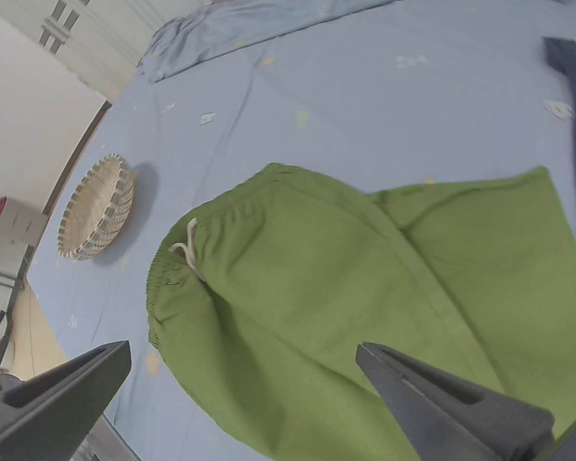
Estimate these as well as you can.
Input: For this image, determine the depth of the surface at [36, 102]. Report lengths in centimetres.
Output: The distance between the lens and the surface at [36, 102] is 201.3 centimetres.
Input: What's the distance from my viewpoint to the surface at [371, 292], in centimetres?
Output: Seen from the camera, the surface at [371, 292] lies at a depth of 22.2 centimetres.
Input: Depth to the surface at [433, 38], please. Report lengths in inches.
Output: From where the picture was taken, the surface at [433, 38] is about 13.2 inches away.
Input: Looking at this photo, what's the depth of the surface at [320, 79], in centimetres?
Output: The surface at [320, 79] appears at a camera distance of 39.4 centimetres.
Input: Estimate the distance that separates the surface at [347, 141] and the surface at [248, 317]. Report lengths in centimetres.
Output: The Euclidean distance from the surface at [347, 141] to the surface at [248, 317] measures 25.5 centimetres.
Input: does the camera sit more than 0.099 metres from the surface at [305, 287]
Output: yes
